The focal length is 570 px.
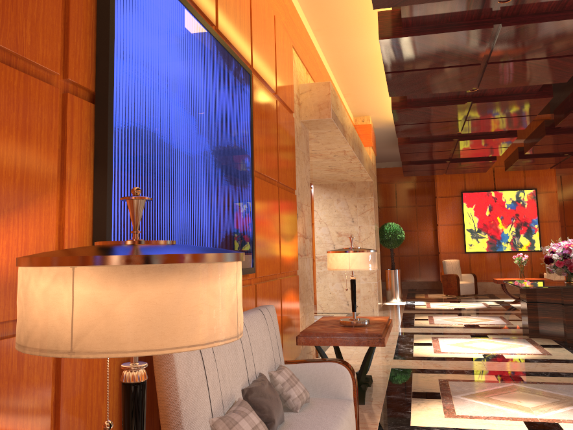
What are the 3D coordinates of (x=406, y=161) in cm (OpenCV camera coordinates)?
(291, -131, 1389)

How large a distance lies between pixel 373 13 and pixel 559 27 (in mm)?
2368

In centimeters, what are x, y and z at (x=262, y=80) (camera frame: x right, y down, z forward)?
(-20, -112, 472)

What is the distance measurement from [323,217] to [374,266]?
743cm

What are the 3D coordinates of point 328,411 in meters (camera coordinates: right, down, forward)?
(0.23, 1.08, 3.25)

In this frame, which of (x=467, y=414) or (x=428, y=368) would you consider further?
(x=428, y=368)

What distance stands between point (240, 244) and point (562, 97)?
32.1 ft

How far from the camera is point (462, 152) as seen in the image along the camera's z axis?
39.8 feet

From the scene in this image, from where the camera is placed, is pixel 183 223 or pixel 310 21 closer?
pixel 183 223

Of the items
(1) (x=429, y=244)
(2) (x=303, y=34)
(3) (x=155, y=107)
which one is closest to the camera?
(3) (x=155, y=107)

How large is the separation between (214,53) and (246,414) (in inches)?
78.9

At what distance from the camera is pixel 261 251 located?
4.42 metres

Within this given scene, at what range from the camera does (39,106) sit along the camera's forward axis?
1.82 meters

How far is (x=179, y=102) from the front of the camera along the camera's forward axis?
9.23 ft

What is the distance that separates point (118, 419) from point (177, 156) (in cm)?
119

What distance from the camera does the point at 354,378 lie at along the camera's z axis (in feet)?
11.9

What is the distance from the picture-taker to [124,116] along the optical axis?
88.9 inches

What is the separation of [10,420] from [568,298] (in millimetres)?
7637

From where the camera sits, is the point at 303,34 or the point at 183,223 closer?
the point at 183,223

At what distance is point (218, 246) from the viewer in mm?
3302

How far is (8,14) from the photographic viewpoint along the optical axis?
5.51 ft

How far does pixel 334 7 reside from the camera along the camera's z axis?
6.79 metres

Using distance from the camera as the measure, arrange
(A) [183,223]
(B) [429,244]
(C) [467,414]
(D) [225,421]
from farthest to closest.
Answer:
(B) [429,244] → (C) [467,414] → (A) [183,223] → (D) [225,421]
